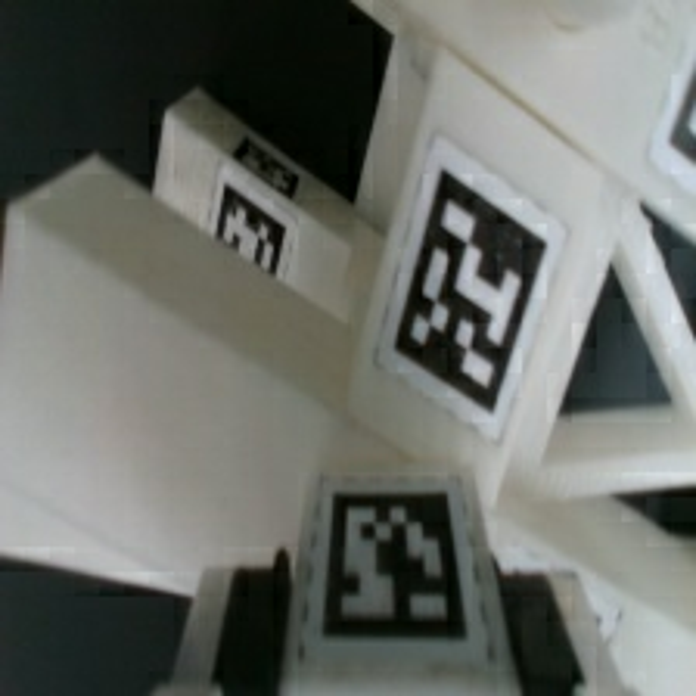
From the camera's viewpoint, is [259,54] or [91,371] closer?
[91,371]

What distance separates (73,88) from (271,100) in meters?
0.071

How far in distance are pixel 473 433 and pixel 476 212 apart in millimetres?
20

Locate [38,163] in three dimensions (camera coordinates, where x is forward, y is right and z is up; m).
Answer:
(0.179, -0.114, 0.037)

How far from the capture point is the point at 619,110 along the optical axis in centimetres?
7.2

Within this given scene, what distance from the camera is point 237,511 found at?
0.081 meters

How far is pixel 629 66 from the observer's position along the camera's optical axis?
71 millimetres

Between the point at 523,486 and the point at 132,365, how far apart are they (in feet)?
0.230

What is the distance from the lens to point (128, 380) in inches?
3.03

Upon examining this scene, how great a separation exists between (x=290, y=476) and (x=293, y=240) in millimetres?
65

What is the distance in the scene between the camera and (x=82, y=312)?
7.5 centimetres

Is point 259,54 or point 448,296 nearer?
point 448,296

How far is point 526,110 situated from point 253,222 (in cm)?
8.5

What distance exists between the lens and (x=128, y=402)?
7.8cm

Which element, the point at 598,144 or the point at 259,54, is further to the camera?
the point at 259,54

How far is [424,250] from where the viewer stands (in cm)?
7.5

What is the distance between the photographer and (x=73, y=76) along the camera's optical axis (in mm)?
174

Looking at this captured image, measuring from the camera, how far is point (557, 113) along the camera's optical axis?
0.072 m

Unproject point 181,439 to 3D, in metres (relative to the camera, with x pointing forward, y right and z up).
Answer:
(0.079, -0.027, -0.009)

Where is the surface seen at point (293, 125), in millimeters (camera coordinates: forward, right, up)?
(174, -21, 43)
